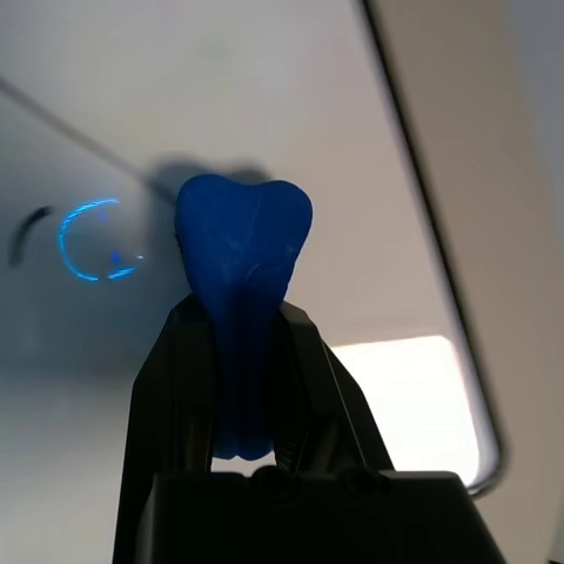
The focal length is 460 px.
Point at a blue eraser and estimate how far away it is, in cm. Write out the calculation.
Location: (244, 270)
Opposite edges: (219, 457), (247, 184)
Size in the image = √((247 - 219)² + (457 - 184)²) = 274 px
Actual size ≈ 7.3 cm
Depth = focal length · actual size / size in the image = 460 · 7.3 / 274 = 12.3 cm
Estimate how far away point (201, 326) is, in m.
0.108
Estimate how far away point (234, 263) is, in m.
0.121
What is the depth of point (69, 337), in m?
0.149
